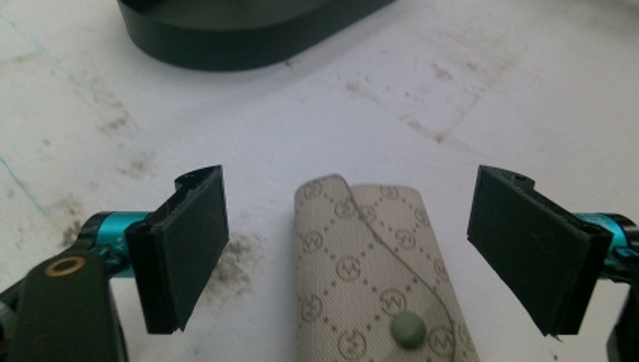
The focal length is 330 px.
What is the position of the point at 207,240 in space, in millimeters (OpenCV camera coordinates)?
(-31, 16, 90)

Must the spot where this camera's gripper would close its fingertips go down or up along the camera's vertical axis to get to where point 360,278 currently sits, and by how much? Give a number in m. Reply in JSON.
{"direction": "down", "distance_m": 0.026}

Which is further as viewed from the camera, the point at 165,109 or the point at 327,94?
the point at 327,94

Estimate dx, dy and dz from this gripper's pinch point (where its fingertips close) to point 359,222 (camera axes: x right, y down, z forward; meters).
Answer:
(0.006, 0.008, 0.013)

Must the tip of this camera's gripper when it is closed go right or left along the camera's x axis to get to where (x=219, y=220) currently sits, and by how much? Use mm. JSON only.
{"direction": "left", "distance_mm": 40}

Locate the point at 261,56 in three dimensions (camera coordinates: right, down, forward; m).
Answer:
(-0.041, -0.088, 0.229)

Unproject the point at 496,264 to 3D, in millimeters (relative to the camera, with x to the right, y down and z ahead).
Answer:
(50, 23, 91)

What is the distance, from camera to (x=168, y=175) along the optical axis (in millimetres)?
169

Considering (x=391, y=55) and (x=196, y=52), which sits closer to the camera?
(x=196, y=52)

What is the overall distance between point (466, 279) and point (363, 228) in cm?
6.2

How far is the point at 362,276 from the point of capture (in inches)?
4.46

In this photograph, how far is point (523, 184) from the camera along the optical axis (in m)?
0.086

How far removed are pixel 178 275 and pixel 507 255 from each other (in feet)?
0.272

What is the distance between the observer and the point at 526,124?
0.224m

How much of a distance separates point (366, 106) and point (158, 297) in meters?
0.181

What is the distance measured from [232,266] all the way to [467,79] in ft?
0.727

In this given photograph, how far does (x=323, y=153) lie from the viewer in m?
0.189

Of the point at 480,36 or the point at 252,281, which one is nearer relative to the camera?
the point at 252,281

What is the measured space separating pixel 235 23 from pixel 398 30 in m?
0.142

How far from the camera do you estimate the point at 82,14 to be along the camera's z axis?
26.1cm

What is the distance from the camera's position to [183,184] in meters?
0.089

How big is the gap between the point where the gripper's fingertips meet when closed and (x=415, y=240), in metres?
0.038

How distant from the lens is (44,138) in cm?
17.7

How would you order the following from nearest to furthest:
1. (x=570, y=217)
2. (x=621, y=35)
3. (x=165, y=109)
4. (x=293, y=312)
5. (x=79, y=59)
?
(x=570, y=217)
(x=293, y=312)
(x=165, y=109)
(x=79, y=59)
(x=621, y=35)

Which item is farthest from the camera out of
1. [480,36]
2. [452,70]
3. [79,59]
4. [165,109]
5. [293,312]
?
[480,36]

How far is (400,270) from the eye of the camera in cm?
11.4
